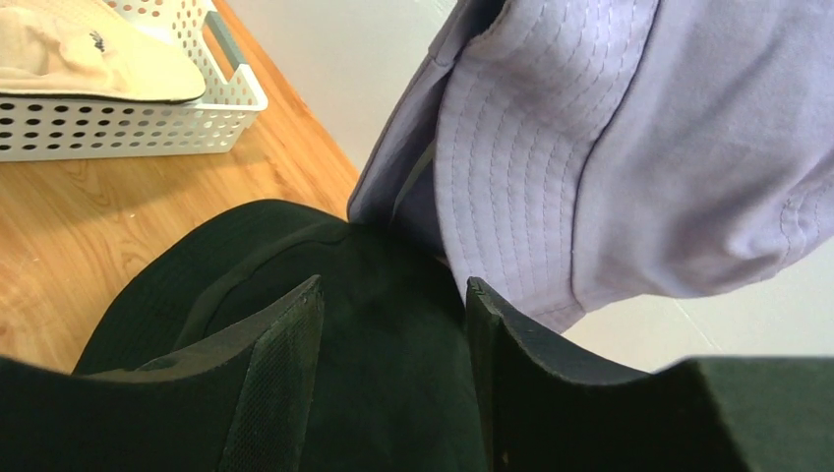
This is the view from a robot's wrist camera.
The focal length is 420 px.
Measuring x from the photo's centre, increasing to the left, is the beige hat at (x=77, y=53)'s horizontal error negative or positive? positive
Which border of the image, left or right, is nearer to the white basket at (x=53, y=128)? left
